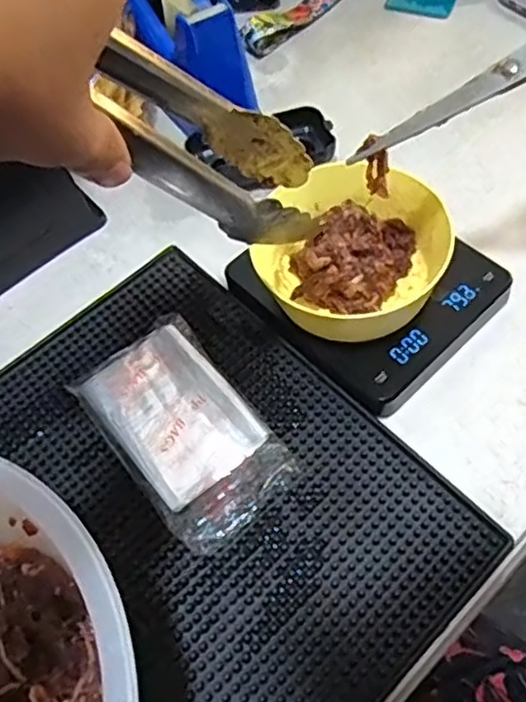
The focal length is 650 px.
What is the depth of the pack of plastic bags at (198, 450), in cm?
38.3
